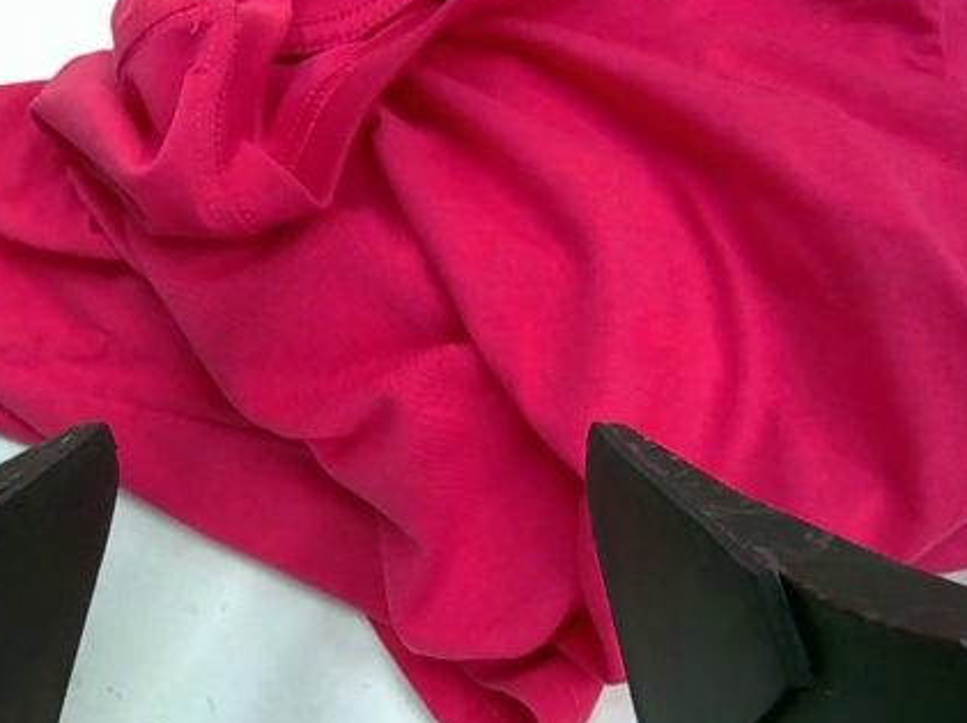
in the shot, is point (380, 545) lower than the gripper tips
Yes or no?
Yes

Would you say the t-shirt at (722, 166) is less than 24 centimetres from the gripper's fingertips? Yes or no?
Yes

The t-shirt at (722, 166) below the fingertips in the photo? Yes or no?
No

